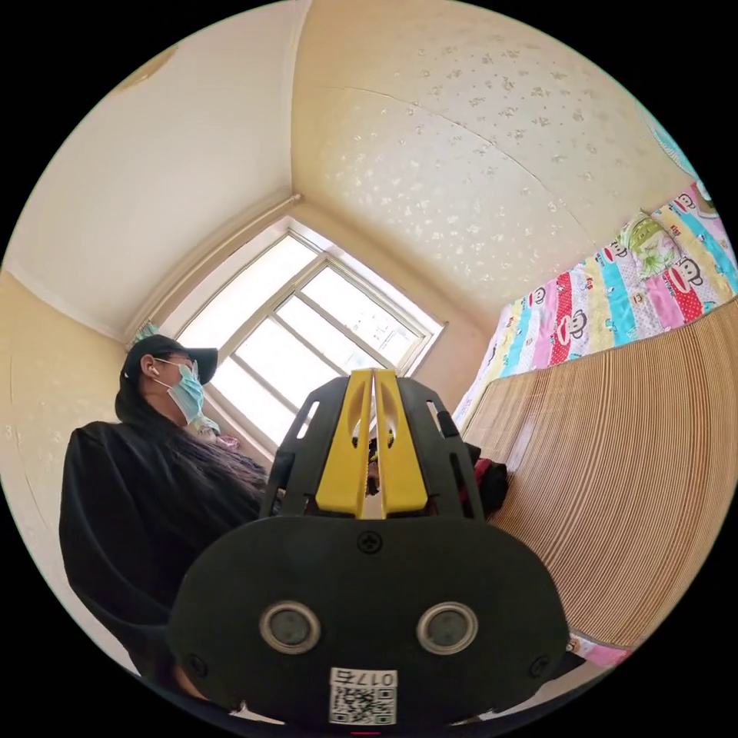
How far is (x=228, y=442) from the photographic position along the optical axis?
1.335 m

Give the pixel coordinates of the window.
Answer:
(322, 330)

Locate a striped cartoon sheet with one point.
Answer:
[614,300]

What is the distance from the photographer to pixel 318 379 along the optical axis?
183.2 cm

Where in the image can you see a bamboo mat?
[630, 460]
